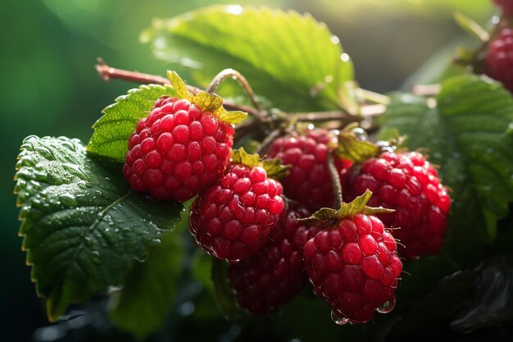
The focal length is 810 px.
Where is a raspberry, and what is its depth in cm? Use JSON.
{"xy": [177, 150], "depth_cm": 14.4}
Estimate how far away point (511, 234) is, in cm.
18.0
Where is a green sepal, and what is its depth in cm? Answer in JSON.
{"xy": [347, 210], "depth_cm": 14.7}
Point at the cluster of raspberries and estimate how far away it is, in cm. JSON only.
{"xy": [275, 225], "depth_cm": 15.1}
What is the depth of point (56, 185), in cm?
14.1
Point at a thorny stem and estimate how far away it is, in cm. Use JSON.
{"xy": [250, 110], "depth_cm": 17.8}
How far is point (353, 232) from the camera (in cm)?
14.3
